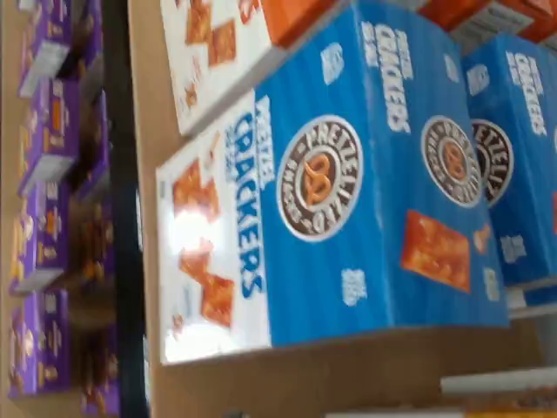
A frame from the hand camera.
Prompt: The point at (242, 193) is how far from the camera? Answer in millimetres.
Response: 282 mm

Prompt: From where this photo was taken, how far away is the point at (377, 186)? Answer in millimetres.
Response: 204 mm

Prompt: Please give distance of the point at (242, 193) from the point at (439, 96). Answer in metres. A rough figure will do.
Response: 0.11 m

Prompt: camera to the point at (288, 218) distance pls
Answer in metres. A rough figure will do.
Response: 0.25 m

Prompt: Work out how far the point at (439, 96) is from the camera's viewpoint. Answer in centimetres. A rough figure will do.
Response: 24 cm

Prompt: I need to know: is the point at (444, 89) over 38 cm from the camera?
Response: nope

